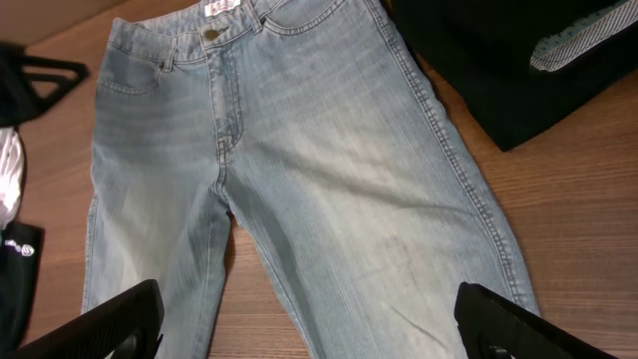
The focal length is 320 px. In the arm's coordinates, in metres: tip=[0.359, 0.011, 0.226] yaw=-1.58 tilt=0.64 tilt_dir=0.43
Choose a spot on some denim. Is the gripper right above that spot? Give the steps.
Denim: pixel (273, 124)
Spot straight below the gripper: (389, 247)
Offset right in the image ≈ -0.130 m
Offset up in the image ≈ 0.138 m
Image right, in the arm's axes = (cos(yaw), sin(yaw)) = (cos(-1.58), sin(-1.58)) = (-0.009, -1.000)
Image up, in the arm's axes = (-sin(yaw), cos(yaw)) = (1.000, -0.009)
Move = offset right * image right + offset up * image up = -0.130 * (-0.009, -1.000) + 0.138 * (1.000, -0.009) = (0.139, 0.129) m
Goal = tip + move = (0.359, 0.011) + (0.139, 0.129) = (0.498, 0.140) m
Length of the move = sqrt(0.139^2 + 0.129^2) = 0.190 m
Lined up (within 0.02 m)? 0.190 >= 0.02, so no
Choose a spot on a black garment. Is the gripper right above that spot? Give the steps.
Black garment: pixel (475, 36)
Spot straight below the gripper: (389, 247)
Offset right in the image ≈ 0.081 m
Offset up in the image ≈ 0.186 m
Image right, in the arm's axes = (cos(yaw), sin(yaw)) = (cos(-1.58), sin(-1.58)) = (-0.009, -1.000)
Image up, in the arm's axes = (-sin(yaw), cos(yaw)) = (1.000, -0.009)
Move = offset right * image right + offset up * image up = 0.081 * (-0.009, -1.000) + 0.186 * (1.000, -0.009) = (0.185, -0.083) m
Goal = tip + move = (0.359, 0.011) + (0.185, -0.083) = (0.544, -0.072) m
Length of the move = sqrt(0.185^2 + (-0.083)^2) = 0.203 m
Lined up (within 0.02 m)? 0.203 >= 0.02, so no
